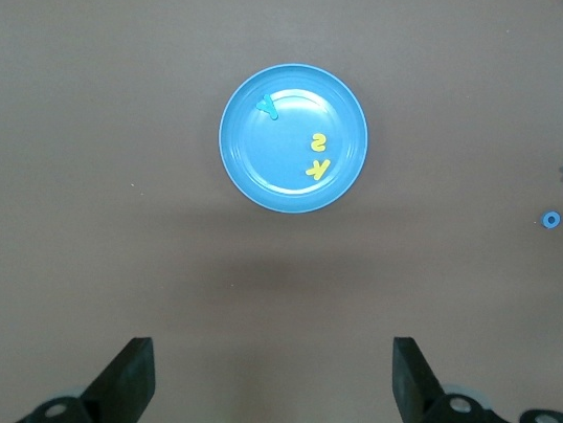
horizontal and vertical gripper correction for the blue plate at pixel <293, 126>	right: 0.000 metres / up: 0.119 metres
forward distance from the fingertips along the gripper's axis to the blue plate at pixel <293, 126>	0.401 metres
